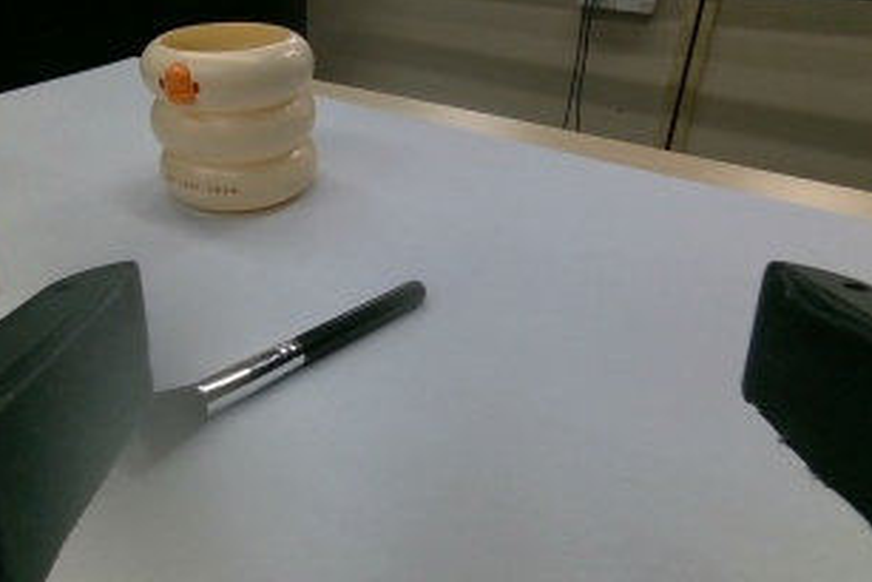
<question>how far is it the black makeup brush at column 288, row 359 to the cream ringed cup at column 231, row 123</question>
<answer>I get 15.7 cm.</answer>
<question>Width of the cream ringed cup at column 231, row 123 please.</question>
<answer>I'd say 9.6 cm.</answer>
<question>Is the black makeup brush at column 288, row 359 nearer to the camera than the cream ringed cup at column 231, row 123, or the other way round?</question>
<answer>Should be the black makeup brush.</answer>
